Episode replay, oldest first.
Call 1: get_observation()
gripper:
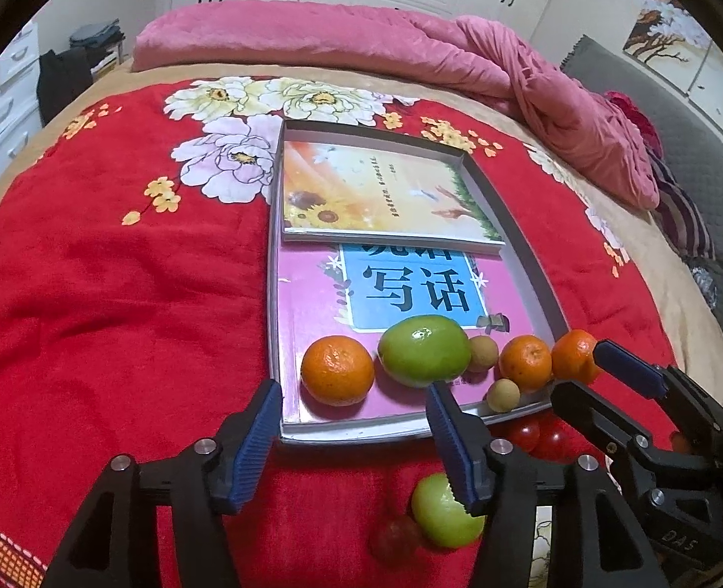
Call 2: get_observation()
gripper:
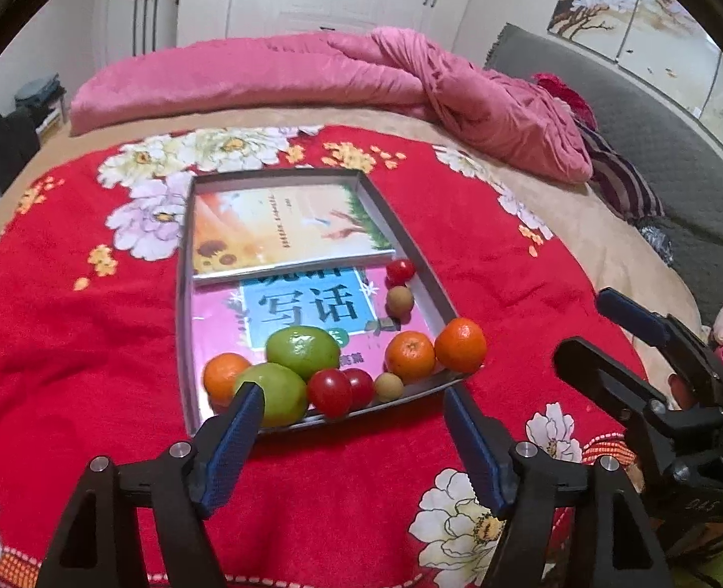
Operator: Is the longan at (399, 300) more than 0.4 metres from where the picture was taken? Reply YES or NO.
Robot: NO.
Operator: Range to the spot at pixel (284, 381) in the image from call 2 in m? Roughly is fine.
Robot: 0.17
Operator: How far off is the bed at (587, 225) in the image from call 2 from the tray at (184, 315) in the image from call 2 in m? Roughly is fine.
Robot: 0.80
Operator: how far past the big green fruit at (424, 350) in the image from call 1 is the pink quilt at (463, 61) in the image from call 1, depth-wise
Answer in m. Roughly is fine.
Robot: 0.39
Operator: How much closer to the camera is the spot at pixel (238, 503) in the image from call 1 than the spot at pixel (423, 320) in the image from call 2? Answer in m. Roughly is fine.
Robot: 0.23
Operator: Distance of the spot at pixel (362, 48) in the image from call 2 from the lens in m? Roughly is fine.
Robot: 0.83
